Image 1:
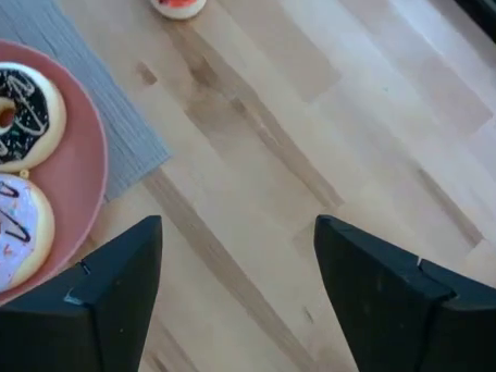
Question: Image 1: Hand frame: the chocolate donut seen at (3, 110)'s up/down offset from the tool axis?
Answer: up by 1.0 cm

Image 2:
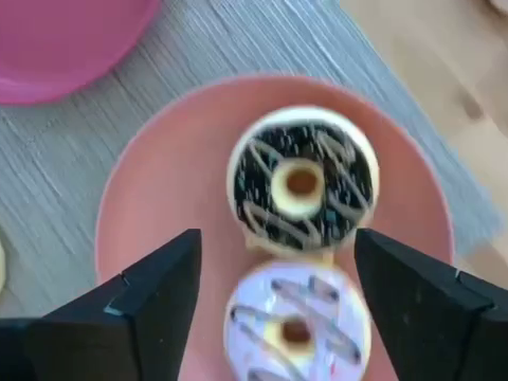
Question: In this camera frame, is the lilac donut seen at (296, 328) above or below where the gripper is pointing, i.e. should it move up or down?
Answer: down

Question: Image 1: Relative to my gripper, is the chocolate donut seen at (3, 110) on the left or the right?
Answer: left

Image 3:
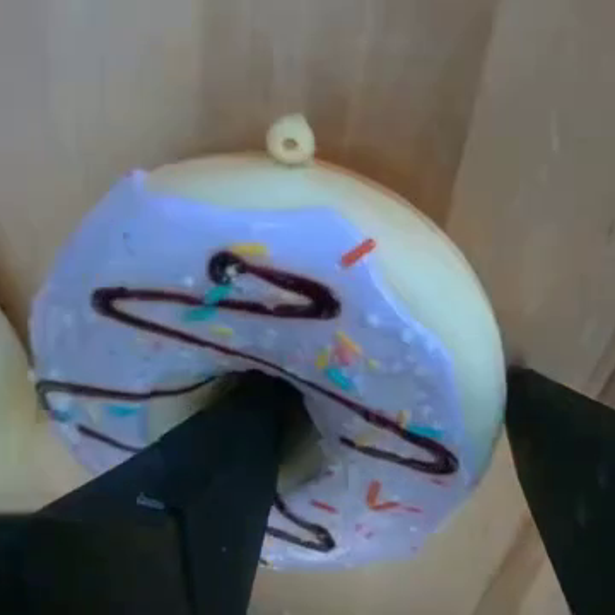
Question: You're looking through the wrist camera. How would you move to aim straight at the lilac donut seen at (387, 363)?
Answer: left by 0.6 cm, up by 1.9 cm

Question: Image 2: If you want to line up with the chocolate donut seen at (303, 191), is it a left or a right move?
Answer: right

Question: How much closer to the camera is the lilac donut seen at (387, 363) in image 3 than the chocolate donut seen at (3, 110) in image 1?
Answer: 17.8 cm

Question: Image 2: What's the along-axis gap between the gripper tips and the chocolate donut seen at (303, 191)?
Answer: about 7.4 cm

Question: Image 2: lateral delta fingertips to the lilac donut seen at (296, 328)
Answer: right by 1.2 cm

